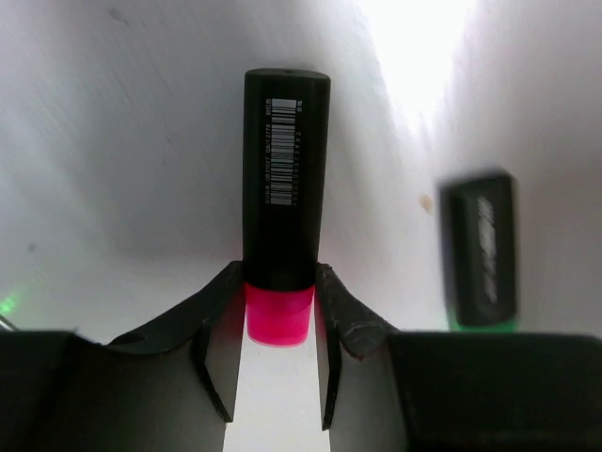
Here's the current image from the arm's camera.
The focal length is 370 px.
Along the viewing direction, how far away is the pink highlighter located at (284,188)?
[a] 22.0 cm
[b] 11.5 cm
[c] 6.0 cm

[b] 11.5 cm

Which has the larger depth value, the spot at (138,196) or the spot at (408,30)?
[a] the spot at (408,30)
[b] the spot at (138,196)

[b] the spot at (138,196)

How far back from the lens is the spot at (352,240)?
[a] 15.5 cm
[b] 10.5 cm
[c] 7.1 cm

[a] 15.5 cm

